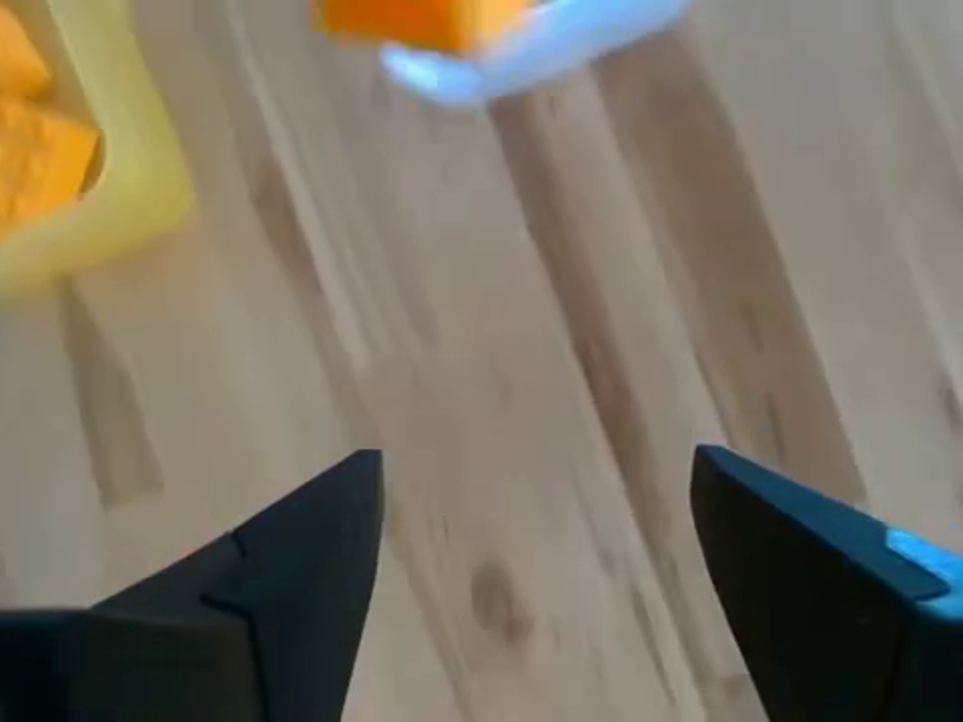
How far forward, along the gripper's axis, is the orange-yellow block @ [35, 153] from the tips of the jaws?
That'd be 166 mm.

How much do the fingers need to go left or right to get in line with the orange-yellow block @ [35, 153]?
My estimate is 184 mm left.

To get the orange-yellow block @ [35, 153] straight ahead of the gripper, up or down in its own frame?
It's up.

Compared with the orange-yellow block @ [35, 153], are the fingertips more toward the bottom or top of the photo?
The fingertips are closer to the bottom edge than the orange-yellow block @ [35, 153].

